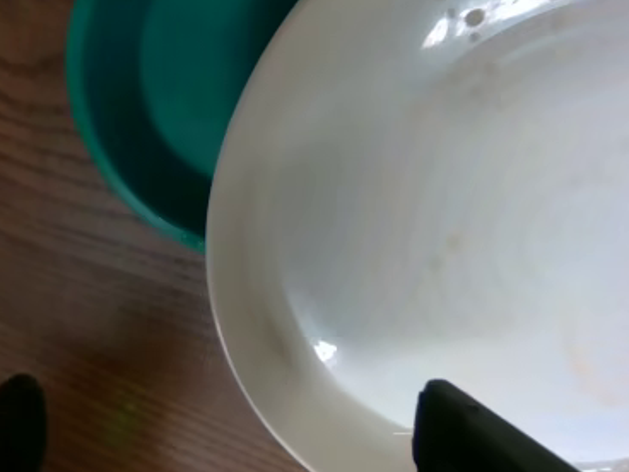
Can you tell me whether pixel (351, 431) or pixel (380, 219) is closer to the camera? That's pixel (380, 219).
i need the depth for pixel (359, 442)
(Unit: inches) Estimated at 6.7 inches.
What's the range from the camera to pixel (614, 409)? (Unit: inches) Somewhere near 6.9 inches.
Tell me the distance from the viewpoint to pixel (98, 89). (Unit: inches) The camera is 5.2 inches from pixel (98, 89).
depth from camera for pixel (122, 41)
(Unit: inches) About 5.2 inches.
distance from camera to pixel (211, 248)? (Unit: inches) It's roughly 4.9 inches from the lens.
